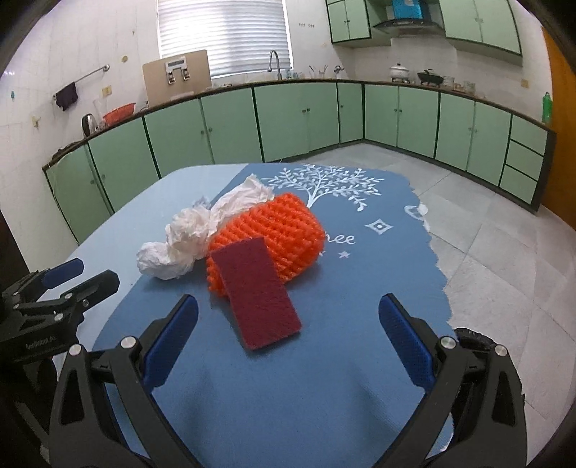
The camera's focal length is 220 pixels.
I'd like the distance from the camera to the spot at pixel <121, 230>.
Approx. 324 mm
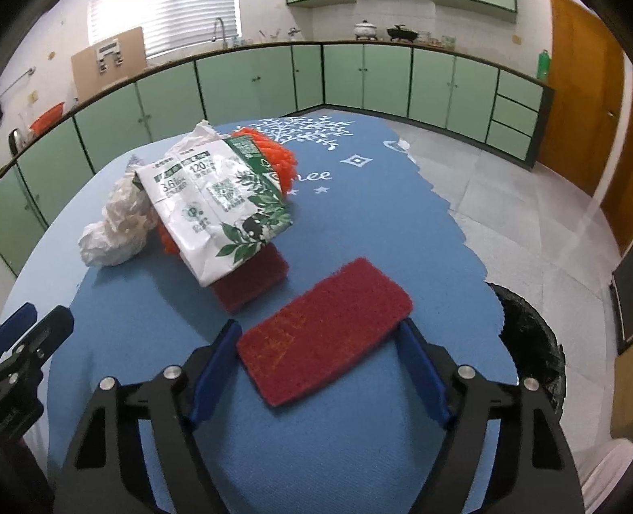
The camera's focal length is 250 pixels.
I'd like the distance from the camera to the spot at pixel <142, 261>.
Approx. 164 mm
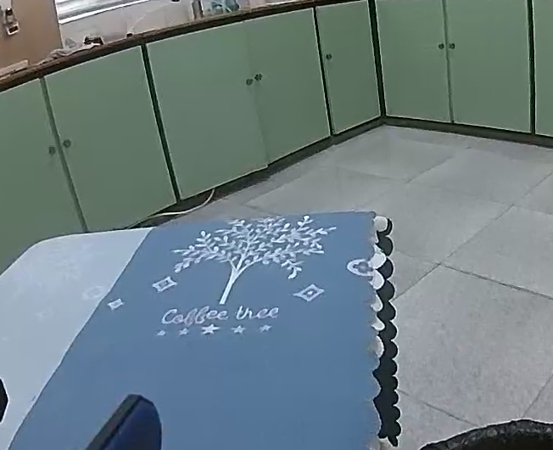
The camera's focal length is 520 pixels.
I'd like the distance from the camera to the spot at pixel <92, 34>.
Approx. 2163 mm
